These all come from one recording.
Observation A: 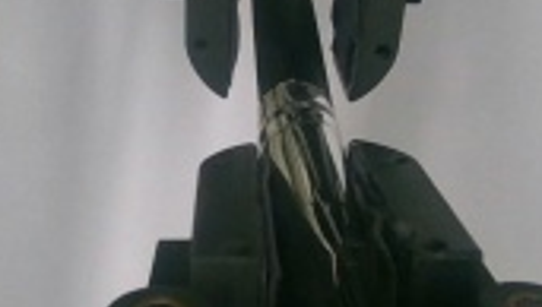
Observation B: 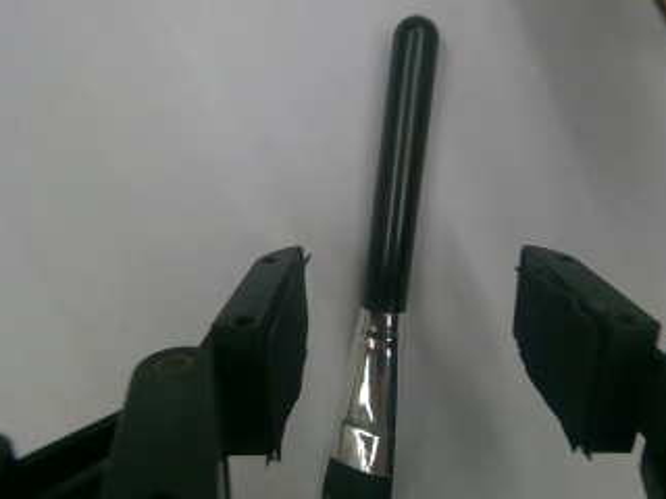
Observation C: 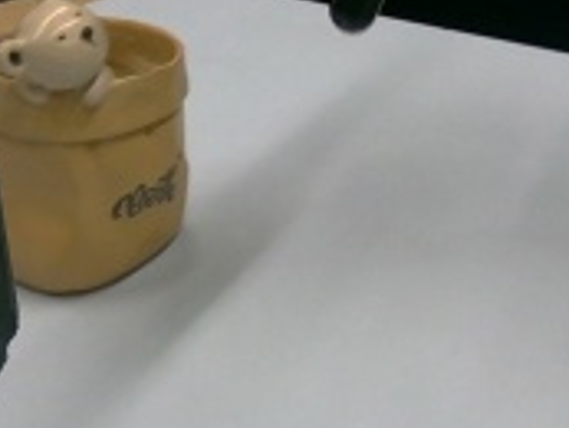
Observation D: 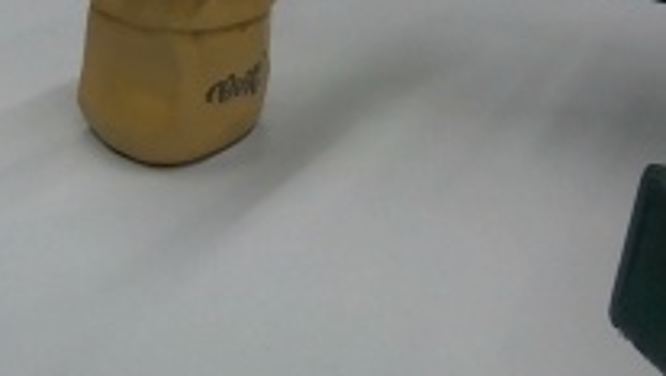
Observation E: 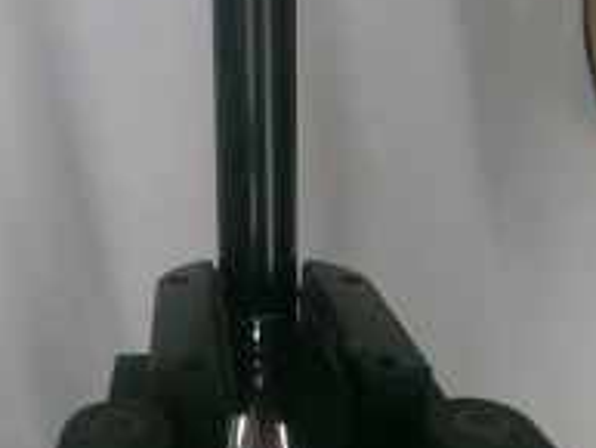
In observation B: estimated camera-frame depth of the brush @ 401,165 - 4.5 inches.
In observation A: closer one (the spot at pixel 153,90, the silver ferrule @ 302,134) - The silver ferrule @ 302,134.
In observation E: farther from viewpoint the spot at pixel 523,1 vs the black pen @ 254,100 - The spot at pixel 523,1.
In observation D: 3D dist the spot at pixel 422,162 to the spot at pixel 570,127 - 3.8 inches.
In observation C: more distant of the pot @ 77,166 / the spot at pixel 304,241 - The spot at pixel 304,241.
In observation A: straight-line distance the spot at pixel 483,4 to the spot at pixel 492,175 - 2.2 inches.
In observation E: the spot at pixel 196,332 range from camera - 3.1 inches.
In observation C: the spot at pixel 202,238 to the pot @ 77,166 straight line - 3.0 inches.
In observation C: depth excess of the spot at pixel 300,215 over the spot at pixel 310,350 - 3.0 inches.
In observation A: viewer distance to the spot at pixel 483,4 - 8.8 inches.
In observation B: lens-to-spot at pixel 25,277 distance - 5.3 inches.
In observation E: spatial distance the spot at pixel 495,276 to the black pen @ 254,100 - 5.3 inches.
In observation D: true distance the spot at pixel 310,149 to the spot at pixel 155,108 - 3.1 inches.
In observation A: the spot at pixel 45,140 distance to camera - 8.4 inches.
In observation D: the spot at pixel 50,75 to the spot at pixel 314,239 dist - 6.9 inches.
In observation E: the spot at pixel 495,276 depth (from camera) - 7.8 inches.
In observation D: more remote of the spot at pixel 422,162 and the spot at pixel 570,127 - The spot at pixel 570,127.
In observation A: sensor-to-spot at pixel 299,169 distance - 3.5 inches.
